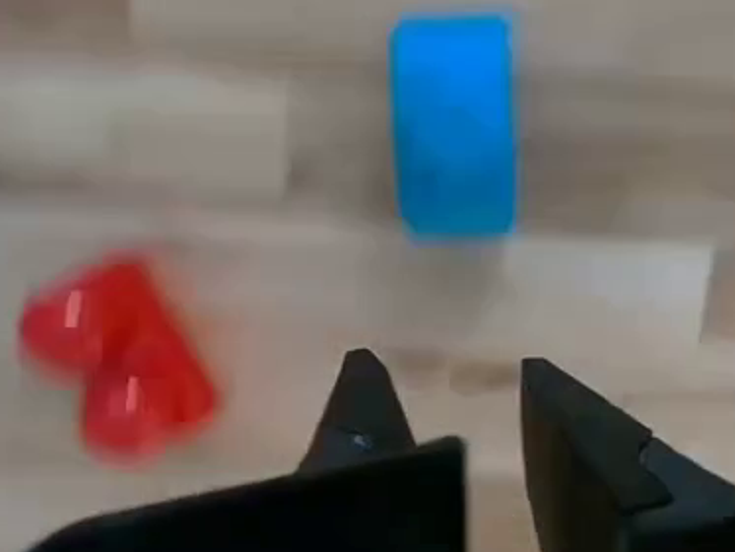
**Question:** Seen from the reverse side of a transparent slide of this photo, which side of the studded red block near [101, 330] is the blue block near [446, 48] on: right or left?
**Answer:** left

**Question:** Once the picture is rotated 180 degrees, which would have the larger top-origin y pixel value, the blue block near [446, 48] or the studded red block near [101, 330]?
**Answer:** the blue block

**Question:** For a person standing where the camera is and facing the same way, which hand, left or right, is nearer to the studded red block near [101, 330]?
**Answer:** left

